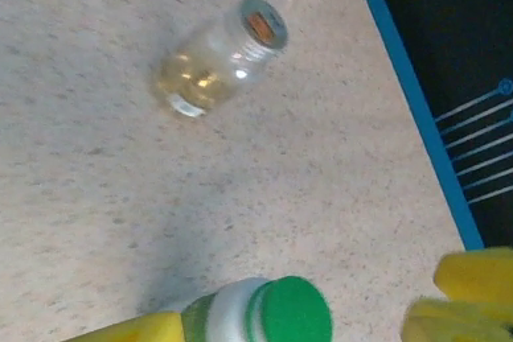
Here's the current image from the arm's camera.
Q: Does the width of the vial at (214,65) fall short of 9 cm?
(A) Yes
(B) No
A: (A)
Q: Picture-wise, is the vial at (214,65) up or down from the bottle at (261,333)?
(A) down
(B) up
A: (B)
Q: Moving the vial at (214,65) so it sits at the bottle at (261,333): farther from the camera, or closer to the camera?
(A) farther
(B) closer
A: (B)
